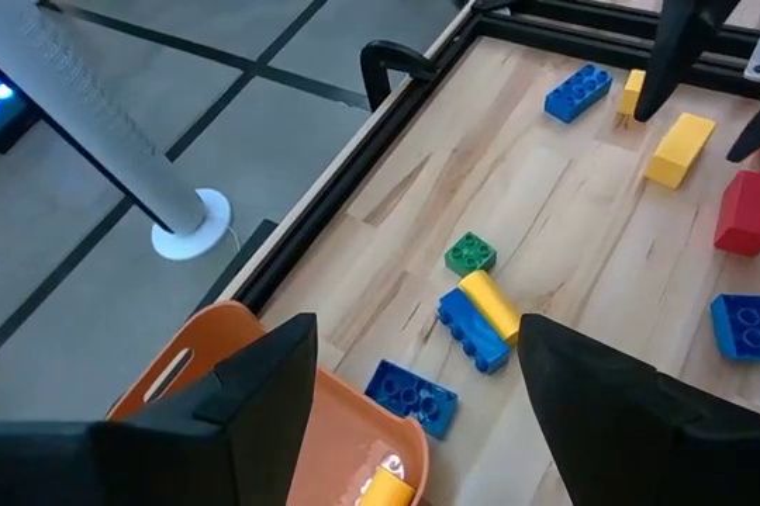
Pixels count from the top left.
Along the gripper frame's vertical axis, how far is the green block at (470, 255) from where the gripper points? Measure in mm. 76 mm down.
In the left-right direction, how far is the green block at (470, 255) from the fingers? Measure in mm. 66 mm right.
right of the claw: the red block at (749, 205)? Yes.
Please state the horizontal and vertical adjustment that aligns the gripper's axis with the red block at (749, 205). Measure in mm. 279 mm right, then 28 mm down.
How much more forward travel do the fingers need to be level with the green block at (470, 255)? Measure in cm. 27.1 cm.
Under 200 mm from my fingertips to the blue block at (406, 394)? No.
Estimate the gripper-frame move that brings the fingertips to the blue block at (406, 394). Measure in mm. 9 mm right, then 159 mm down, then 191 mm forward.
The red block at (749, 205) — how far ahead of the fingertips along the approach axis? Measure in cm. 25.1 cm.
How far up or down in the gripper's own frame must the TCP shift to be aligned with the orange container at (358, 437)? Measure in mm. 193 mm down.
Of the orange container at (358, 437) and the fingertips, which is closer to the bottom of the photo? The orange container at (358, 437).
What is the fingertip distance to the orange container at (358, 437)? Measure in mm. 268 mm.
